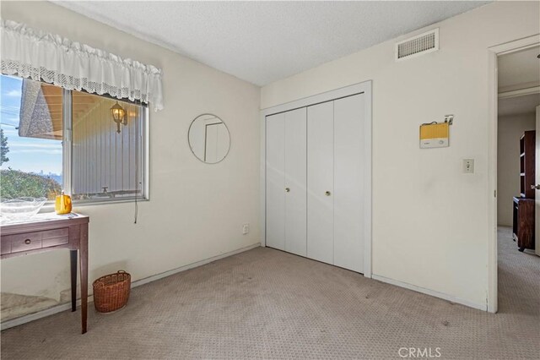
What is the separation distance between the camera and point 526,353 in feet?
4.89

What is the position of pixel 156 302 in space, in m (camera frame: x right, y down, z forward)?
(-0.96, 1.04, 2.08)

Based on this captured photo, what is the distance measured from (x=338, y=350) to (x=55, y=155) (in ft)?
8.31

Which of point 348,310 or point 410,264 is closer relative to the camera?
point 348,310

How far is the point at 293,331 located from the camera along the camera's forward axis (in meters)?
1.71

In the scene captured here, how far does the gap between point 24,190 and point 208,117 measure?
5.90 ft

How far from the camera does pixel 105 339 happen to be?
5.31 ft

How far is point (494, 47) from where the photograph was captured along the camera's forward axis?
1.89 metres

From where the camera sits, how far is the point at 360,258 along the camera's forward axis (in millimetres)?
2684

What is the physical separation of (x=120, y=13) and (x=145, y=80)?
530 mm

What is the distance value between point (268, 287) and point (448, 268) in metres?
1.59

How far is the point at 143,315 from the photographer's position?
1.89 meters

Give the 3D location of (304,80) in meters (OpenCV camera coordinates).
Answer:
(0.44, -1.27, 3.15)

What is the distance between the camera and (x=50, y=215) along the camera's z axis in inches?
70.2

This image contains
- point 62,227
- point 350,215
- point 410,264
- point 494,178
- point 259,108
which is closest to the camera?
point 62,227

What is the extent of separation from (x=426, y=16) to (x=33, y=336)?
3805 mm

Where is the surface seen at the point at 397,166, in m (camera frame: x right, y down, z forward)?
(1.24, -0.13, 2.39)

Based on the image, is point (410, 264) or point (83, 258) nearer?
point (83, 258)

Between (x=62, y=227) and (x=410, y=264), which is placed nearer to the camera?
(x=62, y=227)

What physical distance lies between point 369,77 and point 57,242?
2.99m

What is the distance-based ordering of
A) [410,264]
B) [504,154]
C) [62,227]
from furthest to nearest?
1. [504,154]
2. [410,264]
3. [62,227]

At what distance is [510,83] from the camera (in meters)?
3.01

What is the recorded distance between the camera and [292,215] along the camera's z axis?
11.0 feet
